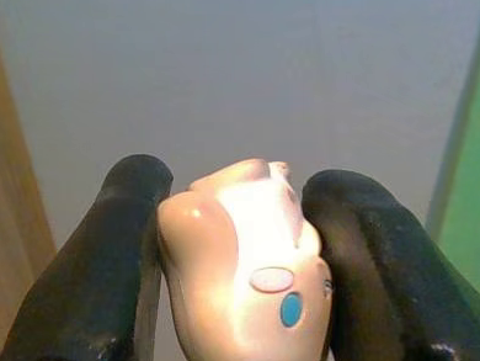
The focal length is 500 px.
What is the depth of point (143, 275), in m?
0.066
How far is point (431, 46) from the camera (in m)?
0.262
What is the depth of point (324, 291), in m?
0.074
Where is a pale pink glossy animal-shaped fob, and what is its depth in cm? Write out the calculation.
Pixel: (248, 274)
Edges: (172, 311), (330, 279)
Size in the image = sqrt((330 - 172)^2 + (311 - 279)^2) = 161 px
True size: about 2.4 cm
Distance from the camera = focal length * true size / size in the image = 500 * 2.4 / 161 = 7.5 cm
